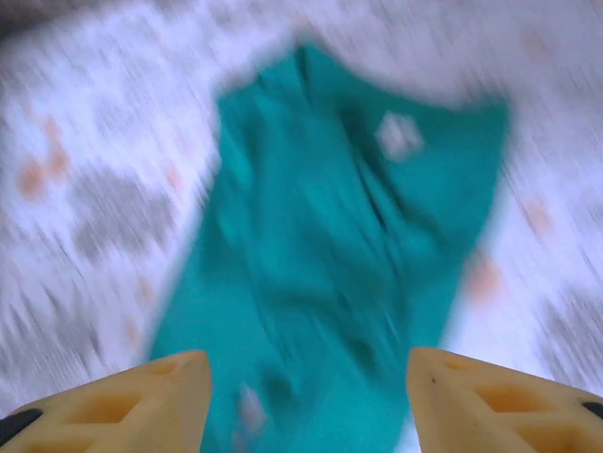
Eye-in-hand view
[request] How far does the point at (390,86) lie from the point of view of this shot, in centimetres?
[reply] 23.4 cm
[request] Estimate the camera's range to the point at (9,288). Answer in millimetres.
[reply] 356 mm
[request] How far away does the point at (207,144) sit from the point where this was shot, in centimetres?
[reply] 28.3 cm
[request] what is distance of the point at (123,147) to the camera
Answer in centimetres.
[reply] 31.5 cm
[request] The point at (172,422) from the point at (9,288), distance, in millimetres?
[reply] 390 mm
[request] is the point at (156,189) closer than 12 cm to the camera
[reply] no
